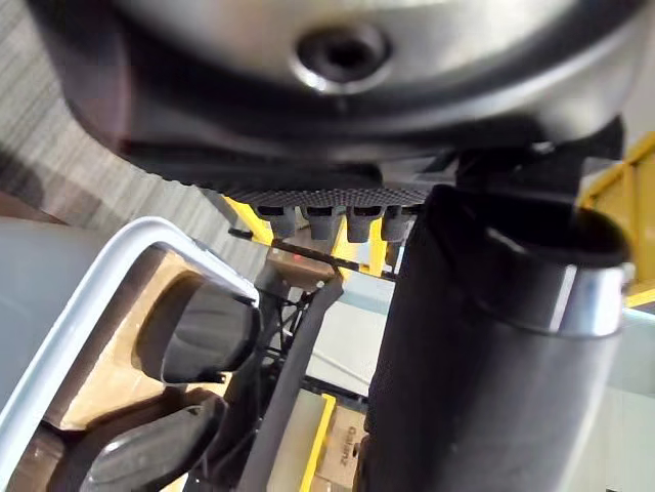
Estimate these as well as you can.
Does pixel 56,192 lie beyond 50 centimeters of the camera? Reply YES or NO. YES
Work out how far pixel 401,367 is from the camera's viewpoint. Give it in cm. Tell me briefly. Somewhere near 5.5 centimeters.
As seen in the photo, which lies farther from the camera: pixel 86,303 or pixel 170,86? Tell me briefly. Probably pixel 86,303.
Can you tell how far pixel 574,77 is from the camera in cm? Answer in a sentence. I'd say 3.9 centimeters.
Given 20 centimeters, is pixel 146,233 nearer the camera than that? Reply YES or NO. NO
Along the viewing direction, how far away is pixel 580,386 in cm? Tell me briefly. Somewhere near 3.9 centimeters.
